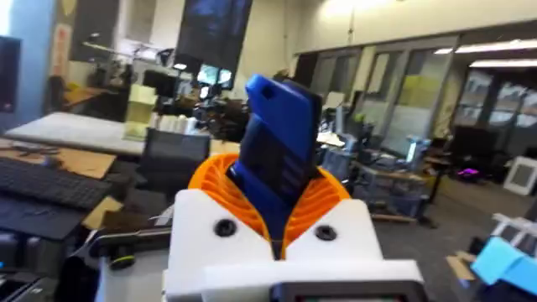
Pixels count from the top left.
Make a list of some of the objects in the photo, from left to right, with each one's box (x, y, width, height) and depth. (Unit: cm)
- black keyboard: [0, 158, 110, 53]; 88.2 cm
- computer monitor: [0, 36, 21, 76]; 145.2 cm
- black office chair: [45, 76, 20, 37]; 288.4 cm
- black office chair: [138, 129, 73, 71]; 206.7 cm
- computer monitor: [143, 70, 35, 28]; 382.9 cm
- computer monitor: [174, 53, 28, 23]; 478.1 cm
- computer monitor: [197, 64, 36, 25]; 504.3 cm
- cardboard piece: [446, 256, 29, 25]; 283.1 cm
- computer monitor: [449, 126, 49, 30]; 476.7 cm
- light blue box: [472, 237, 65, 58]; 158.7 cm
- white picture frame: [503, 156, 34, 39]; 430.4 cm

